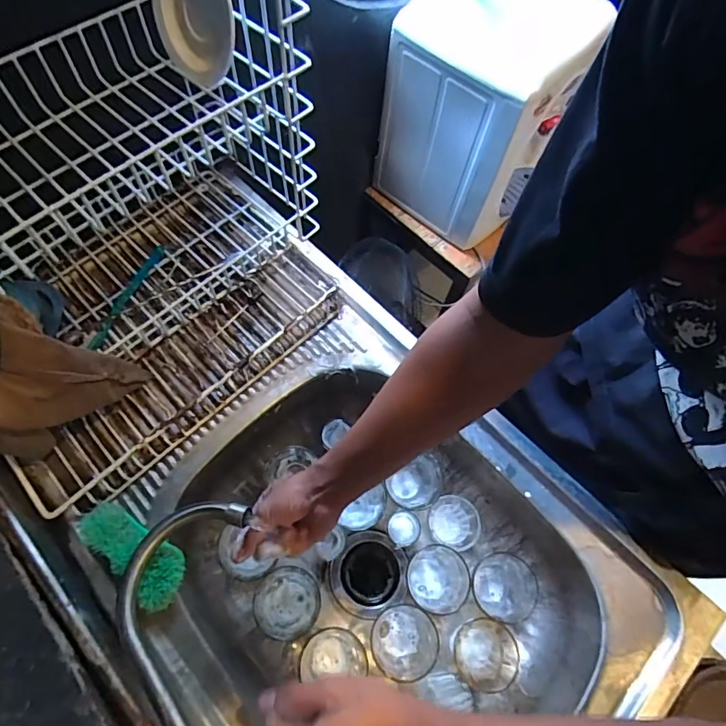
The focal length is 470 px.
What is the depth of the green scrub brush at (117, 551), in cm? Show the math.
Edges: (93, 507), (174, 600)
Physical size parallel to the image plane: about 13.4 cm
Size in pixels = sqrt((174 - 93)^2 + (600 - 507)^2) = 123 px
Distance from the camera = focal length * physical size / size in pixels = 470 * 13.4 / 123 = 51.2 cm
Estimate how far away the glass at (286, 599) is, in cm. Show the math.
Edges: (287, 565), (287, 643)
Physical size parallel to the image plane: about 9.8 cm
Size in pixels = 643 - 565 = 78 px
Distance from the camera = focal length * physical size / size in pixels = 470 * 9.8 / 78 = 59.1 cm
